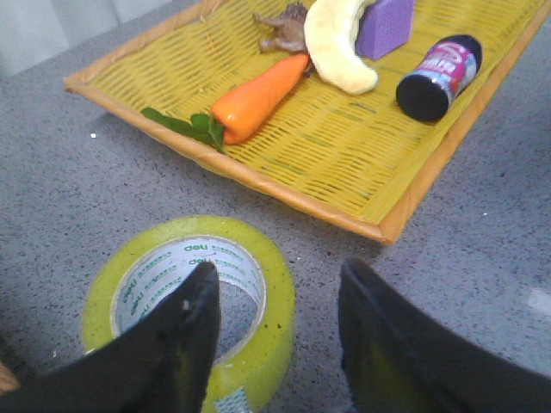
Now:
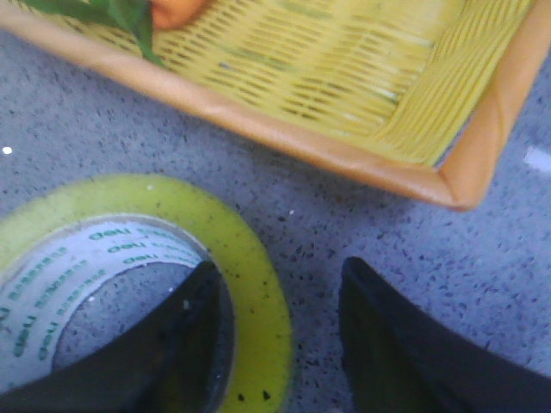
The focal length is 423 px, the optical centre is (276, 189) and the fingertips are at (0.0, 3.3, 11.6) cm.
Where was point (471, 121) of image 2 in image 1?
[397, 203]
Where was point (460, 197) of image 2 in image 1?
[385, 234]
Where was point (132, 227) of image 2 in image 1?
[210, 244]
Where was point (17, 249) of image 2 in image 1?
[148, 248]
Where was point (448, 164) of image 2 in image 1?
[383, 221]
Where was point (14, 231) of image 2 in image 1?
[147, 238]
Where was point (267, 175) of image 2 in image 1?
[284, 235]
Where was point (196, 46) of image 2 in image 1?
[247, 155]
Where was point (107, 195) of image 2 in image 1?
[199, 224]
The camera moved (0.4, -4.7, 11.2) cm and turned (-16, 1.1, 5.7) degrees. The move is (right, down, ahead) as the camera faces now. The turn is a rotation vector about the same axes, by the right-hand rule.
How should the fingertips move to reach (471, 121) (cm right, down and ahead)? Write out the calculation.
Match in image 1: (397, 203)
Lens distortion: small
With the camera's turn undone = (397, 203) rotated by (16, -1.1, -5.7) degrees = (387, 71)
Disparity in x = 387 - 471 = -84 px
Pixels from centre = 387 - 276 = 111 px
Depth = (focal length · move right - pixels from centre · move ahead) / disparity = (423 · 0.4 - 111 · 11.2) / (-84) = (169.2 - 1243.2) / (-84) = -1074 / (-84) = 12.8 cm
Right of the camera = (x - centre x) · depth / focal length = (471 - 276) · 12.8 / 423 = 5.9 cm
Down from the camera = (y - centre y) · depth / focal length = (121 - 189) · 12.8 / 423 = -2.1 cm
Offset = (right, down, depth) - fingertips = (5.9, -2.1, 12.8) - (0.0, 3.3, 11.6) = (5.9, -5.4, 1.2) cm
If I closed now, would that point be between the fingertips? no
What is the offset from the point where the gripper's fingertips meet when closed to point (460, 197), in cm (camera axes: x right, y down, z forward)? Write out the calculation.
Match in image 1: (385, 234)
Lens distortion: small
With the camera's turn undone = (385, 234) rotated by (16, -1.1, -5.7) degrees = (376, 104)
Disparity in y = 104 - 197 = -93 px
Pixels from centre = 104 - 189 = -85 px
Depth = (focal length · move down - pixels from centre · move ahead) / disparity = (423 · (-4.7) - (-85) · 11.2) / (-93) = (-1988.1 - (-952)) / (-93) = -1036.1 / (-93) = 11.1 cm
Right of the camera = (x - centre x) · depth / focal length = (460 - 276) · 11.1 / 423 = 4.8 cm
Down from the camera = (y - centre y) · depth / focal length = (197 - 189) · 11.1 / 423 = 0.2 cm
Offset = (right, down, depth) - fingertips = (4.8, 0.2, 11.1) - (0.0, 3.3, 11.6) = (4.8, -3.1, -0.5) cm
If I closed now, would that point be between the fingertips? no
